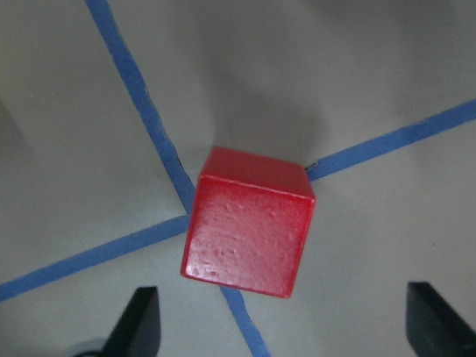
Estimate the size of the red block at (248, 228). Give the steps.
Actual size ≈ 6.3 cm
Edge pixels: (236, 287), (263, 157)
Size in pixels = √((263 − 236)² + (287 − 157)²) = 133 px
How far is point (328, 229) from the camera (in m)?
0.221
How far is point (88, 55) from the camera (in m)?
0.201
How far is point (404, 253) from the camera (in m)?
0.223
